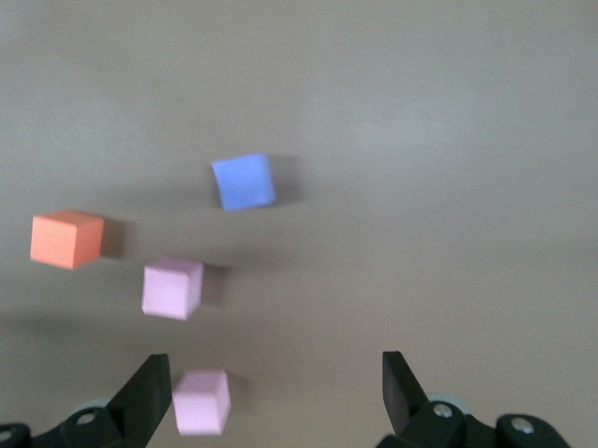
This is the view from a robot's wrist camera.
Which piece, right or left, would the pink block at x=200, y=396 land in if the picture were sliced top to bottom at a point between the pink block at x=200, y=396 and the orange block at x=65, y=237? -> right
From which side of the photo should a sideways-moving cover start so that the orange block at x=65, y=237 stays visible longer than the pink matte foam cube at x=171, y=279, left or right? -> right
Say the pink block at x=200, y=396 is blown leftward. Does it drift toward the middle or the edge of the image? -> the edge
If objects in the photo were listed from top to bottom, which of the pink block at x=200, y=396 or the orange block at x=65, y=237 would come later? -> the pink block
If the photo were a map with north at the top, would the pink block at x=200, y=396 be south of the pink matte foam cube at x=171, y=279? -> yes
